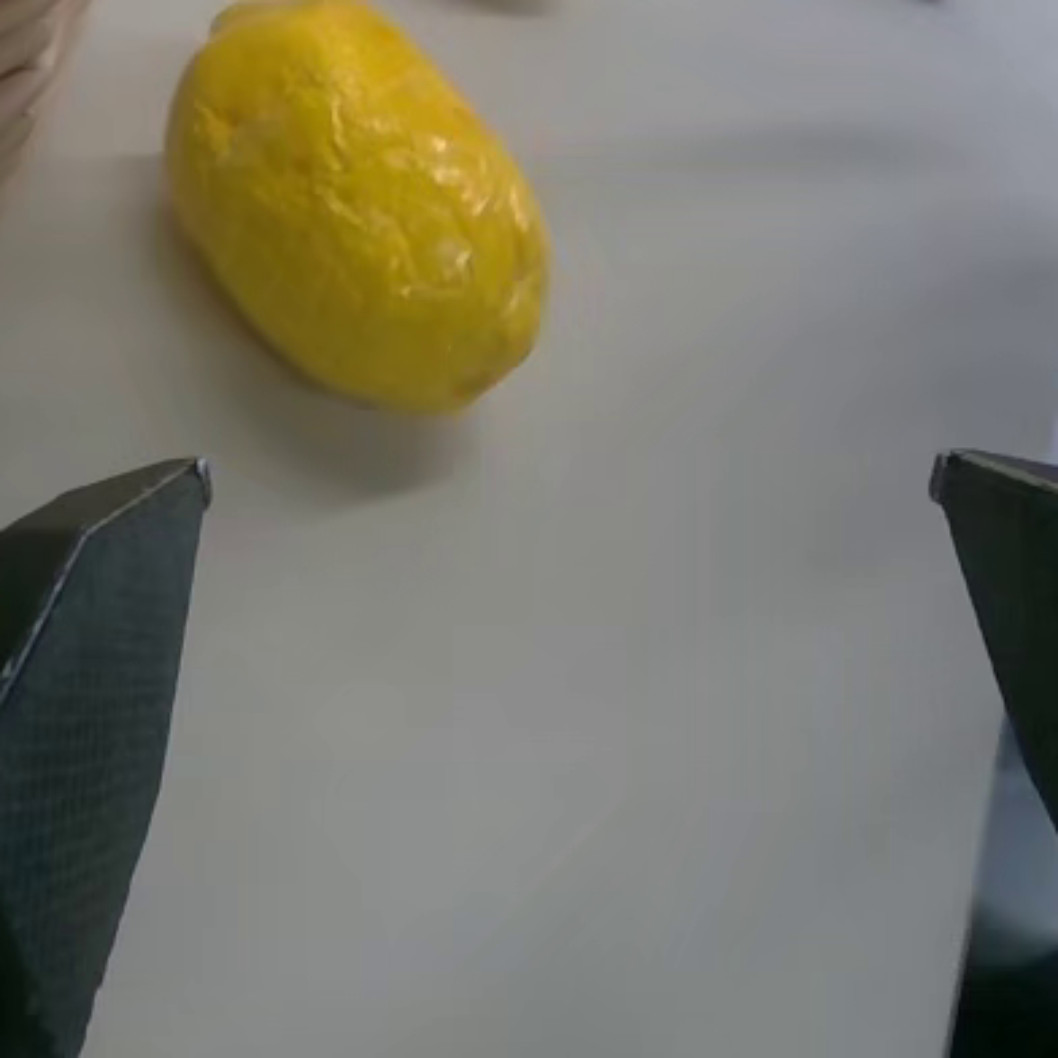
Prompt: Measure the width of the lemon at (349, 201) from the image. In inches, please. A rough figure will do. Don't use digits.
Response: two inches

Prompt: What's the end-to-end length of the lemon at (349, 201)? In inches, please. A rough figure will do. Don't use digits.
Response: three inches

